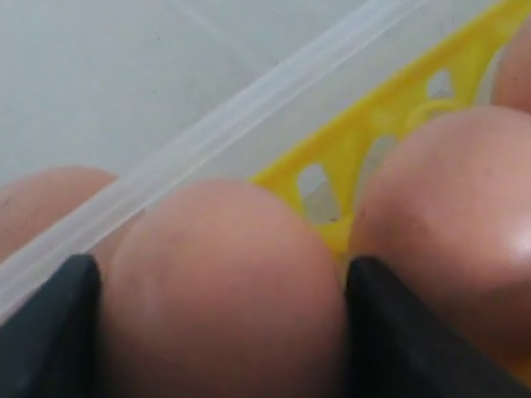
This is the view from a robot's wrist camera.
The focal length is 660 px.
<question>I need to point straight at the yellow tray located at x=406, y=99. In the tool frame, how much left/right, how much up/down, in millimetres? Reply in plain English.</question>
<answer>Aligning the claw with the yellow tray located at x=406, y=99 in the end effector's frame takes 51 mm right and 22 mm up.</answer>
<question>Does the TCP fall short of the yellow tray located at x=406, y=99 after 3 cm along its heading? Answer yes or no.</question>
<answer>Yes.</answer>
